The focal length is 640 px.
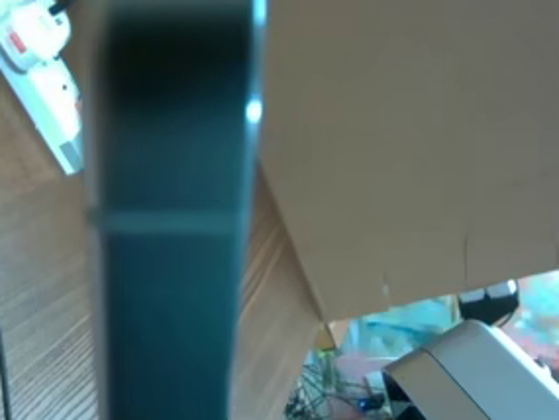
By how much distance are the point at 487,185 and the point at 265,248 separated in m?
0.297

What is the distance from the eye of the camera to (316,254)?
99.4 cm

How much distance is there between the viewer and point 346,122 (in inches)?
35.48

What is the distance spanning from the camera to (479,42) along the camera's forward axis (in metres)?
0.817

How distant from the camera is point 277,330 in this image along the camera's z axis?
867 mm

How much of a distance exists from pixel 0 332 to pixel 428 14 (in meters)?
0.629

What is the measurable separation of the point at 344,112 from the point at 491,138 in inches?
7.28

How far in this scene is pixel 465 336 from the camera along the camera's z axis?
0.146 metres

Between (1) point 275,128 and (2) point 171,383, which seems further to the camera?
(1) point 275,128

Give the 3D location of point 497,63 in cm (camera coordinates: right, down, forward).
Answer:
(25.3, -17.4, 82.1)

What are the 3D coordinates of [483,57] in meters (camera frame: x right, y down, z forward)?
(0.238, -0.182, 0.823)

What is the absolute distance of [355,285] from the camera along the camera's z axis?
0.994m

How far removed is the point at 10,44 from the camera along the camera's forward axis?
48.7 centimetres

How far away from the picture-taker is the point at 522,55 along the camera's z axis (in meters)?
0.810

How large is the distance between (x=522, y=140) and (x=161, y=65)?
0.863m

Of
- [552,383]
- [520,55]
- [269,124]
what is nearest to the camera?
[552,383]

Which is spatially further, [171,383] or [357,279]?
[357,279]

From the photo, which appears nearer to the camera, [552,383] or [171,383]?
[171,383]

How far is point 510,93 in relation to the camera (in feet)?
2.722

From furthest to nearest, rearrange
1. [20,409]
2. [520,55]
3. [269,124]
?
[269,124] > [520,55] > [20,409]

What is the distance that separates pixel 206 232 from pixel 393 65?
2.755 ft

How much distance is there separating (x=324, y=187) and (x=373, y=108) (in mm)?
135

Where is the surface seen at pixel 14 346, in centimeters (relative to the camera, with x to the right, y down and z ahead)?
(-19.9, 10.3, 45.0)
